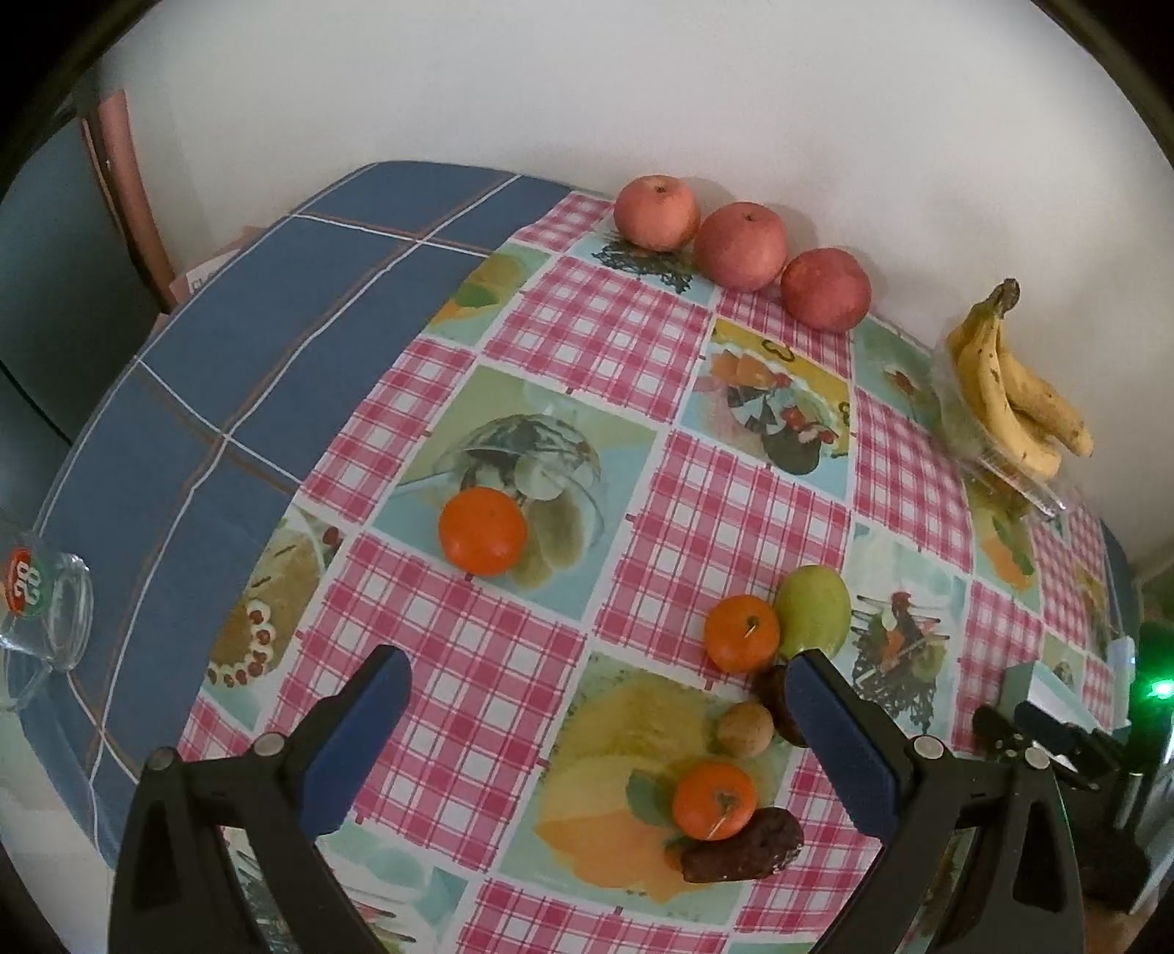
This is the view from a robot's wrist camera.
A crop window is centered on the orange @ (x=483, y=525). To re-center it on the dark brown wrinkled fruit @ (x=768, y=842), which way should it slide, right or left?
right

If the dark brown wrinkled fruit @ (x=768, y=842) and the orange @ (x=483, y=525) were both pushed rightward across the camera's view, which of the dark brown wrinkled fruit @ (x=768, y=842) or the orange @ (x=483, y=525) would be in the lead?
the dark brown wrinkled fruit

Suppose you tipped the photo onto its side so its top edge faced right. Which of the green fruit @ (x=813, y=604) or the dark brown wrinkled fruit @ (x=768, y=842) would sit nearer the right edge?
the green fruit

